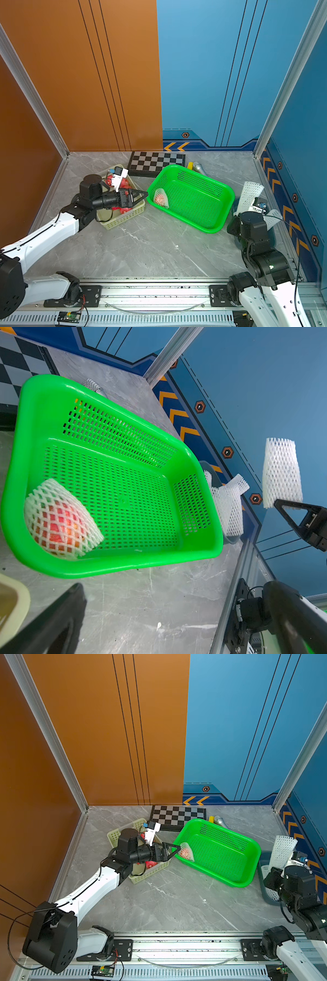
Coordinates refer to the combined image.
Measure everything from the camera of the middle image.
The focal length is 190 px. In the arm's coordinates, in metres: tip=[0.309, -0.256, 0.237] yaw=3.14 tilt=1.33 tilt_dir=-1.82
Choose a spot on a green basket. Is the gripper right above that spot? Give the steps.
Green basket: at (119, 568)
Spot straight below the gripper: (36, 637)
Offset right in the picture: about 0.030 m
Offset up in the picture: about 0.053 m
Picture right, in the arm's axes = (cos(yaw), sin(yaw)) = (cos(3.14), sin(3.14)) = (-1.000, 0.002)
Picture up, in the arm's axes = (-sin(yaw), cos(yaw)) = (-0.002, -1.000)
Move = offset right * picture right + offset up * picture up = 0.030 * (-1.000, 0.002) + 0.053 * (-0.002, -1.000) = (-0.030, -0.053) m
New position = tip + move = (0.309, -0.256) + (-0.030, -0.053) = (0.279, -0.309) m
Length of the move = sqrt((-0.030)^2 + (-0.053)^2) = 0.061 m
Lined up (within 0.02 m)? 0.061 >= 0.02, so no
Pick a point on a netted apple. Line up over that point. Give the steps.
Netted apple: at (61, 521)
Spot straight below the gripper: (36, 637)
Offset right in the picture: about -0.037 m, ignoring height (the point only appears right of the landing spot because of the viewpoint)
Offset up in the picture: about 0.092 m
Picture right, in the arm's axes = (cos(yaw), sin(yaw)) = (cos(3.14), sin(3.14)) = (-1.000, 0.002)
Picture up, in the arm's axes = (-sin(yaw), cos(yaw)) = (-0.002, -1.000)
Move = offset right * picture right + offset up * picture up = -0.037 * (-1.000, 0.002) + 0.092 * (-0.002, -1.000) = (0.037, -0.092) m
New position = tip + move = (0.309, -0.256) + (0.037, -0.092) = (0.346, -0.348) m
Length of the move = sqrt(0.037^2 + (-0.092)^2) = 0.099 m
Already lined up (within 0.02 m)? 0.099 >= 0.02, so no
